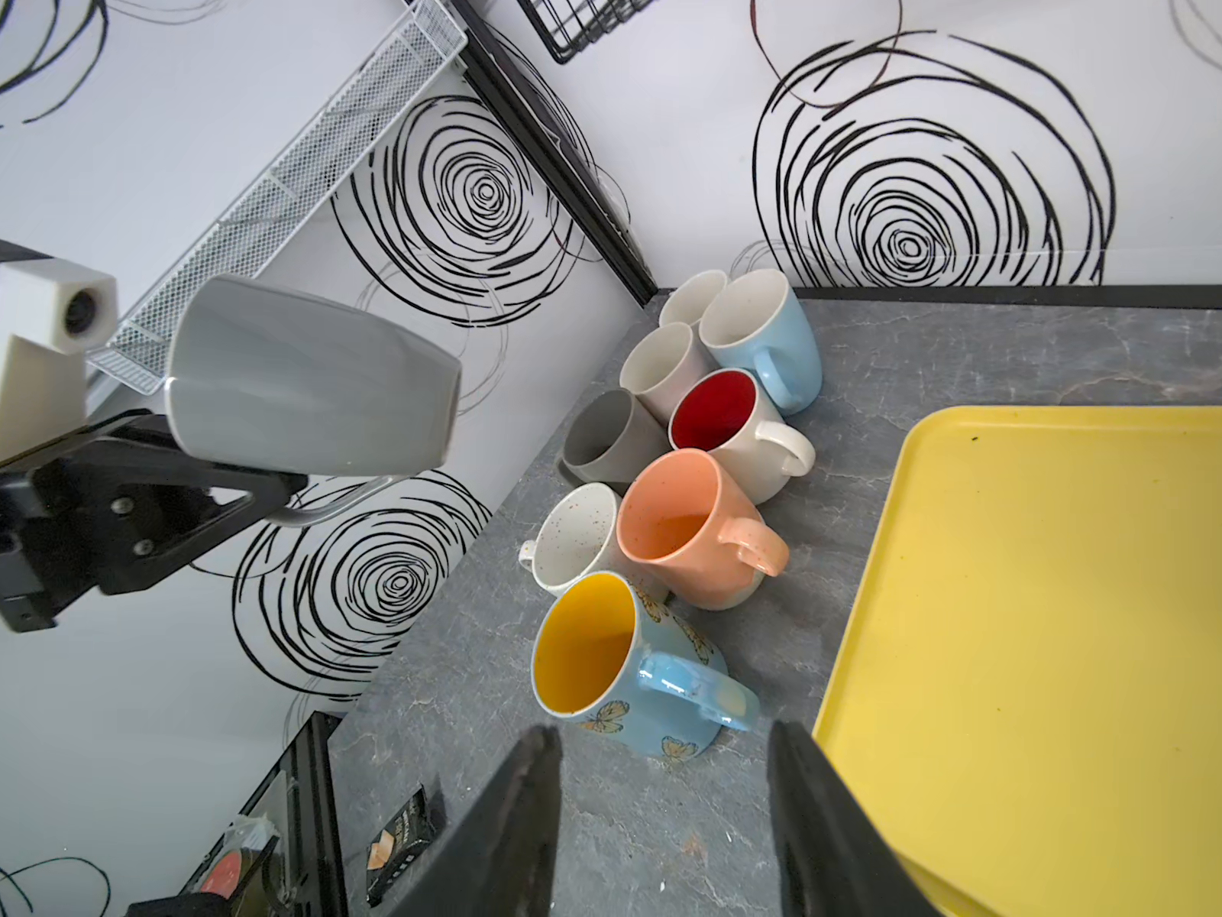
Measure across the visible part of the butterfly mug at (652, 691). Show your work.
True size ≈ 13.5 cm
Edge pixels: (545, 616), (715, 735)
Size in pixels = √((715 - 545)² + (735 - 616)²) = 208 px
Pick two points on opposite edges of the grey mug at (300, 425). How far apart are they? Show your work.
True size ≈ 11.4 cm
Edge pixels: (275, 522), (334, 302)
Size in pixels = √((334 - 275)² + (522 - 302)²) = 228 px
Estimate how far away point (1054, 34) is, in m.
0.30
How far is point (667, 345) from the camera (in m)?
0.48
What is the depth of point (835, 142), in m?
0.45
